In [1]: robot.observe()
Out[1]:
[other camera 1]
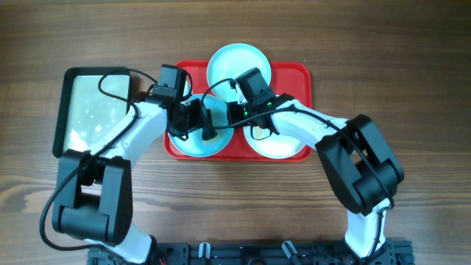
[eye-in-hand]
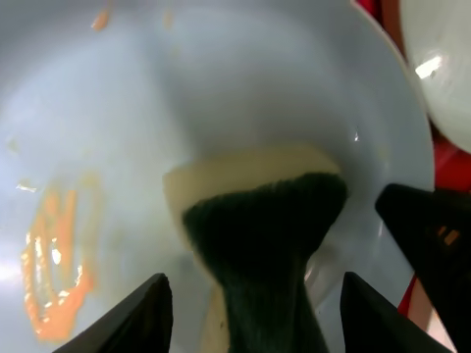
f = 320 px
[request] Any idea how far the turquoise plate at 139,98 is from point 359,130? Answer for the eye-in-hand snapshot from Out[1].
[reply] They're about 0.082 m apart.
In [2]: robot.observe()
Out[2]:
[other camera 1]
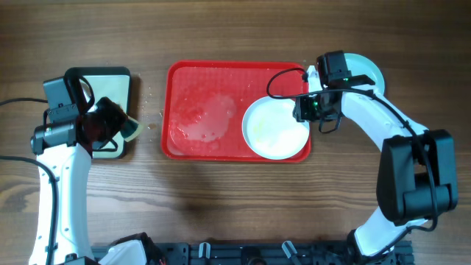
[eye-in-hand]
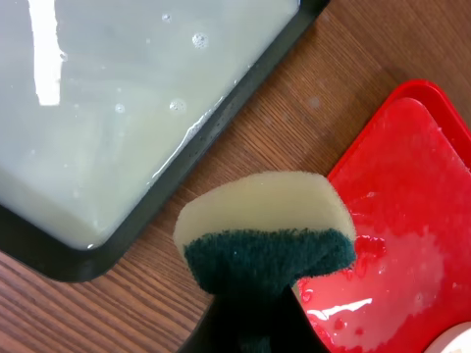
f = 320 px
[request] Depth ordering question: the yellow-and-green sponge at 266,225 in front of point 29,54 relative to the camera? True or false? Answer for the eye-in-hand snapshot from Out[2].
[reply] true
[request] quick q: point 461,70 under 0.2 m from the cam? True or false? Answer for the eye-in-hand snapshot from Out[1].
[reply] true
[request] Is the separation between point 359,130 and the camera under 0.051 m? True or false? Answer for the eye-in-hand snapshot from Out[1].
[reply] false
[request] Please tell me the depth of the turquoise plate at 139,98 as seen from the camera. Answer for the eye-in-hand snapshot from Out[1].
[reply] Close to 0.099 m.
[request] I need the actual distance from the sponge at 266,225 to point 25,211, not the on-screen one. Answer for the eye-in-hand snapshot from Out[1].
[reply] That's roughly 0.074 m.
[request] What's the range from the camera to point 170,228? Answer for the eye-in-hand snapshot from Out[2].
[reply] About 0.236 m.
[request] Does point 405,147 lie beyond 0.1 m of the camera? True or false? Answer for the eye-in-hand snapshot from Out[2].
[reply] true
